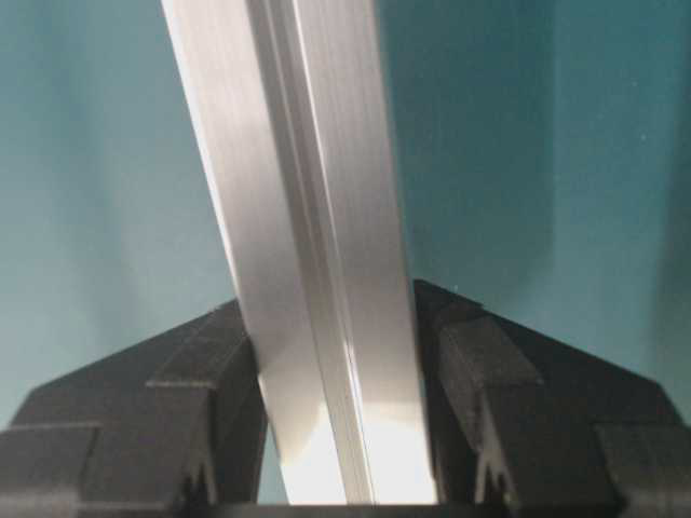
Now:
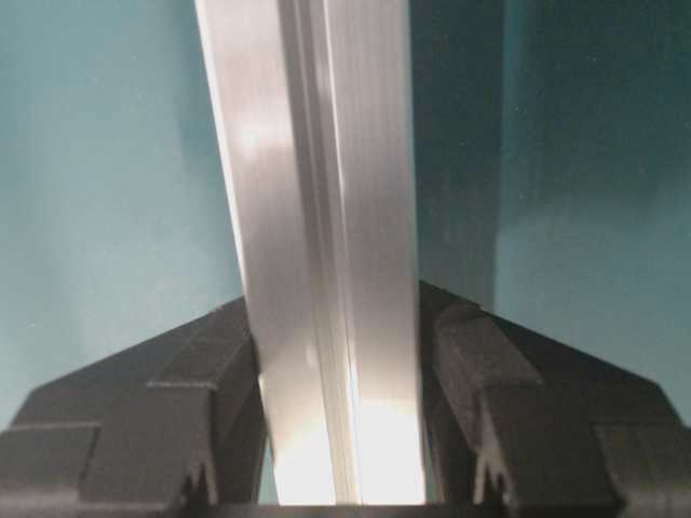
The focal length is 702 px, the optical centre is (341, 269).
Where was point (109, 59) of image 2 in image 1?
[136, 28]
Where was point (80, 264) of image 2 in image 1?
[115, 181]
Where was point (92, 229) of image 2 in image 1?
[124, 153]
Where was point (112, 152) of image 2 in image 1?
[138, 94]
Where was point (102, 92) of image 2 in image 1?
[131, 51]
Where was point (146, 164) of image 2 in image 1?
[162, 102]
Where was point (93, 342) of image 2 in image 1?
[124, 242]
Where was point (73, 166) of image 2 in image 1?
[111, 106]
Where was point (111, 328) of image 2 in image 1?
[138, 230]
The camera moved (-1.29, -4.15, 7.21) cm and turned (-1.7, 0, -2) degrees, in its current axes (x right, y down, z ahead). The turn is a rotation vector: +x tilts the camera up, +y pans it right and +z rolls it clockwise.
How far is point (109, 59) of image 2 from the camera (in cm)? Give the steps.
Same point in image 1: (136, 28)
Lens distortion: small
Corrected for the turn = (136, 28) rotated by (1.7, 0, 2) degrees = (143, -3)
Disparity in y = -3 - 59 = -62 px
Pixels from centre = -3 - 269 = -272 px
Depth = (focal length × move down - pixels from centre × move ahead) / disparity = (702 × (-4.15) - (-272) × 7.21) / (-62) = (-2913.3 - (-1961.12)) / (-62) = -952.18 / (-62) = 15.4 cm
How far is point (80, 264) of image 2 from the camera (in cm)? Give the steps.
Same point in image 1: (115, 181)
Lens distortion: small
Corrected for the turn = (115, 181) rotated by (1.7, 0, 2) degrees = (118, 152)
Disparity in y = 152 - 264 = -112 px
Pixels from centre = 152 - 269 = -117 px
Depth = (focal length × move down - pixels from centre × move ahead) / disparity = (702 × (-4.15) - (-117) × 7.21) / (-112) = (-2913.3 - (-843.57)) / (-112) = -2069.73 / (-112) = 18.5 cm
